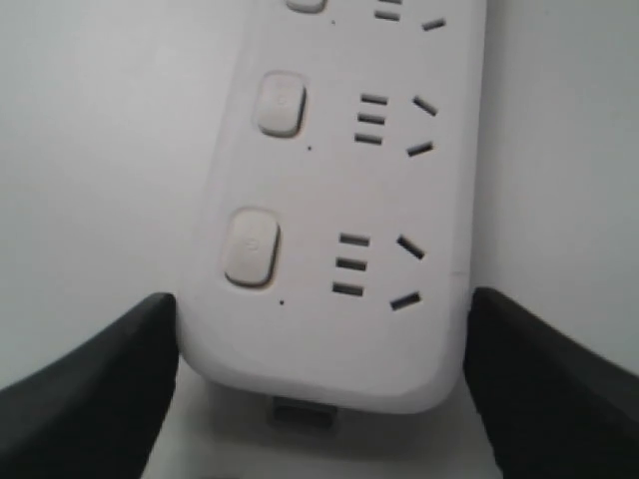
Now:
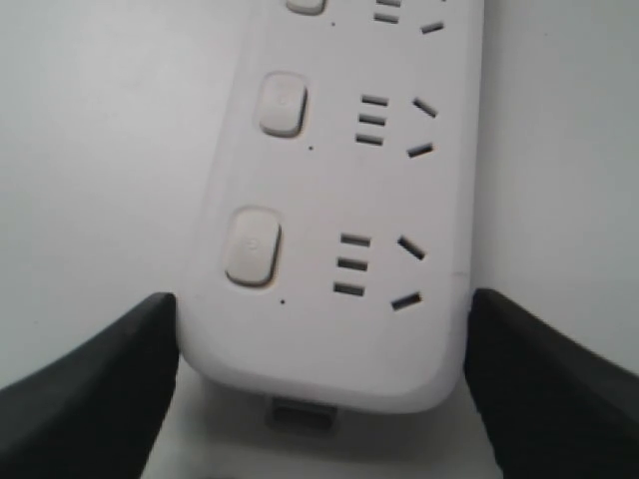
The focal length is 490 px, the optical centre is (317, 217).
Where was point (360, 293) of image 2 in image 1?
[360, 293]
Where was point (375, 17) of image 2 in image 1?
[376, 14]
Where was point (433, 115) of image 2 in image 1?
[433, 113]
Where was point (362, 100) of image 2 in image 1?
[362, 99]
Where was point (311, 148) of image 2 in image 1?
[309, 148]
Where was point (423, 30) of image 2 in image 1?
[425, 27]
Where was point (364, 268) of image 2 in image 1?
[364, 268]
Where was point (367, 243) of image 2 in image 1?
[366, 243]
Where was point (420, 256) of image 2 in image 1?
[420, 256]
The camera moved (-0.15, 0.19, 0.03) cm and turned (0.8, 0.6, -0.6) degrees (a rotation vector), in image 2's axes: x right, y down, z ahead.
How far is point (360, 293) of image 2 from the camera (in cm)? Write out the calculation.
In image 1: (360, 293)
Lens distortion: small
With the camera's turn undone = (360, 293) rotated by (-0.8, -0.6, 0.6) degrees = (354, 300)
Shift in y = 300 - 293 = 7 px, too small to triangulate
Depth ~ 11.8 cm
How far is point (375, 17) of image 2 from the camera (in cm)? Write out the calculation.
In image 1: (376, 14)
Lens distortion: small
With the camera's turn undone = (376, 14) rotated by (-0.8, -0.6, 0.6) degrees = (373, 23)
Shift in y = 23 - 17 = 6 px, too small to triangulate
Depth ~ 15.0 cm
